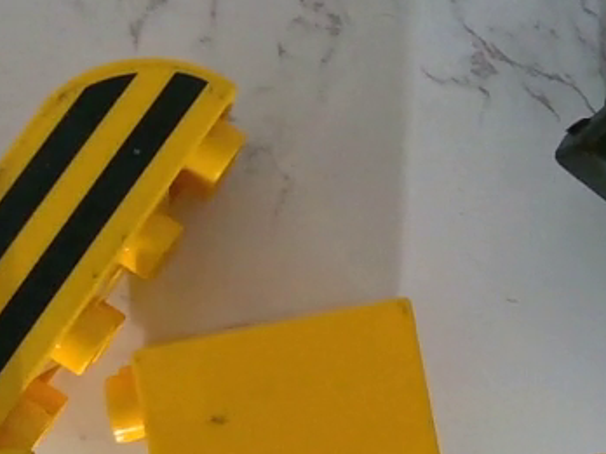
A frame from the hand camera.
Q: Can you tell if the square yellow plastic studded brick @ (x=288, y=444) is more than 140 mm away from the camera? Answer yes or no.
A: no
Q: Tell me if the spot at (x=474, y=338) is nearer to the camera than 70 mm. Answer yes or no.
A: no
Q: Compute the depth of the spot at (x=145, y=324) in camera coordinates.
A: 118 mm
Q: What's the camera's distance to the spot at (x=117, y=446)?
A: 115 mm
Q: distance camera the spot at (x=472, y=4)
A: 134 mm
Q: depth from camera for the spot at (x=303, y=213)
A: 125 mm
